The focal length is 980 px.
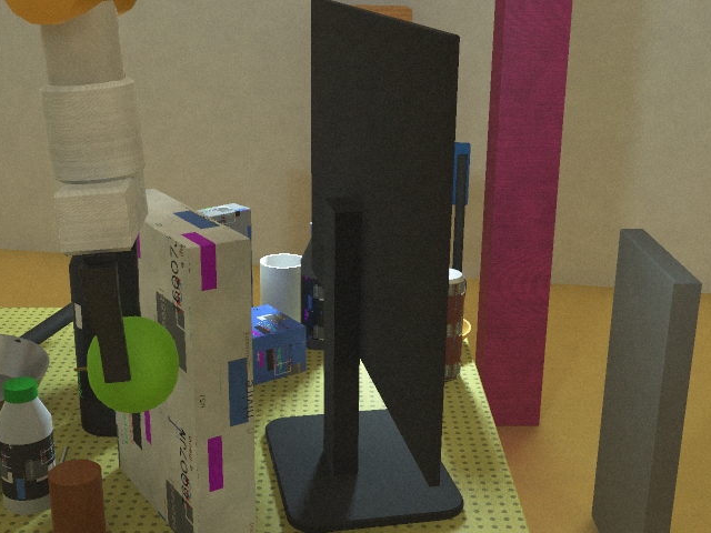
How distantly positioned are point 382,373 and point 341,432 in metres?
0.133

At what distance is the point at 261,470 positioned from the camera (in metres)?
0.996

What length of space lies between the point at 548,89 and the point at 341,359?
6.119 ft

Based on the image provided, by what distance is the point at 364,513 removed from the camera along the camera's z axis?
0.905 metres

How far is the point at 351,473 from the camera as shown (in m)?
0.972

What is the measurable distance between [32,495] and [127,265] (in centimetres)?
31.4

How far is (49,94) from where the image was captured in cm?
61.7

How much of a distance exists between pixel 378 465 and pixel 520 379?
1962 millimetres

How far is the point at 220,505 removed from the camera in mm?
835

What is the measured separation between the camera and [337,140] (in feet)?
3.272

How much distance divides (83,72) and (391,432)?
0.577 meters

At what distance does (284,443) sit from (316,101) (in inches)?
15.12

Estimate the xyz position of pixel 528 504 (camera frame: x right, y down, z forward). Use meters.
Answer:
(0.445, 0.614, 2.525)

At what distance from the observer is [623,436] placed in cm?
220.2

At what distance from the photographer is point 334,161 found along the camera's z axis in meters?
1.015

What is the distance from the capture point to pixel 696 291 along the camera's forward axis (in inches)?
74.41

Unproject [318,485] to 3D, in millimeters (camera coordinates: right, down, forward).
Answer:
(-36, 214, 950)

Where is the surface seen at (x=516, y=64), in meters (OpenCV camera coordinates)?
(0.427, -0.537, 2.606)
